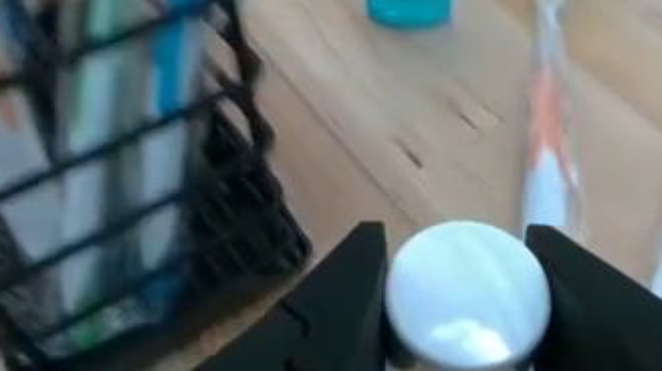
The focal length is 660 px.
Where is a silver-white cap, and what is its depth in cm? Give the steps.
Location: (467, 289)
Opposite edges: (390, 323), (547, 323)
Span in pixels = 547 - 390 = 157 px
Actual span ~ 2.1 cm
Distance = focal length * actual span / span in pixels = 660 * 2.1 / 157 = 8.8 cm
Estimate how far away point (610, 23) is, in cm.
27.8
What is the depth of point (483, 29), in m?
0.274
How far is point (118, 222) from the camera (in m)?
0.143
